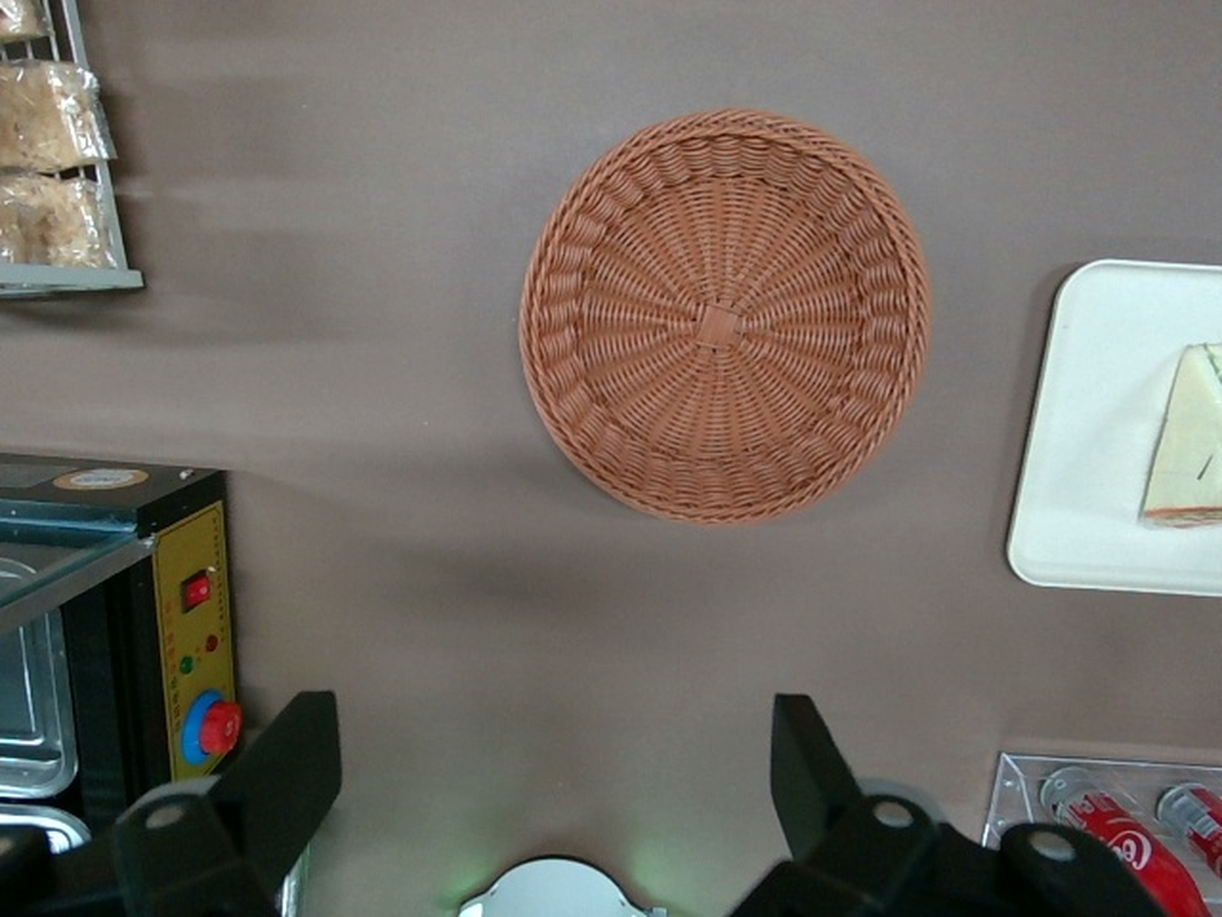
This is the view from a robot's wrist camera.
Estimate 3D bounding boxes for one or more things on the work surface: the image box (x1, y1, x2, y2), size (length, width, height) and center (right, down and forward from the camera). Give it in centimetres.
round wicker basket: [519, 111, 930, 523], [28.3, 28.2, 5.9], [8.1, -9.8, 55.8] cm

